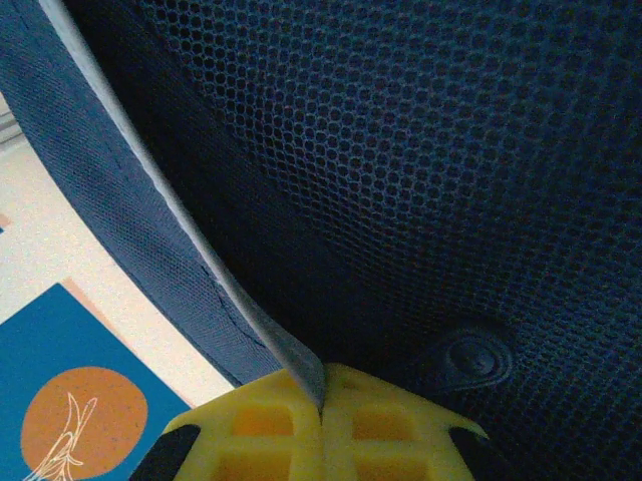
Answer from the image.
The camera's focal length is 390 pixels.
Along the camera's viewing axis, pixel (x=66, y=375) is 59 cm out.
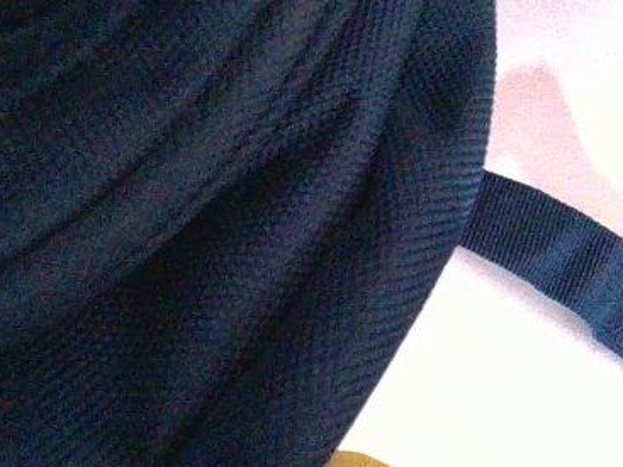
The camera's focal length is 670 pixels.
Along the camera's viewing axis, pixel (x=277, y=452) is 7 cm out.
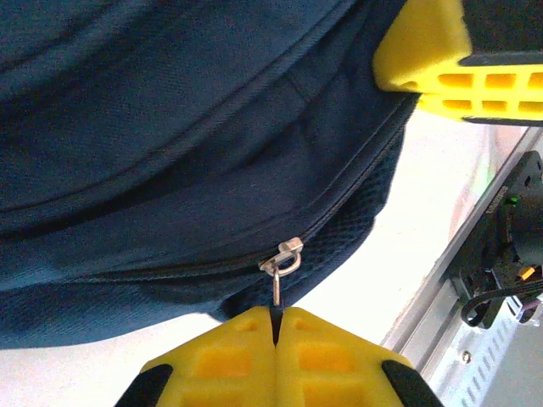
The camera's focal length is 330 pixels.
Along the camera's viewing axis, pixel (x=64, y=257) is 9 cm out.
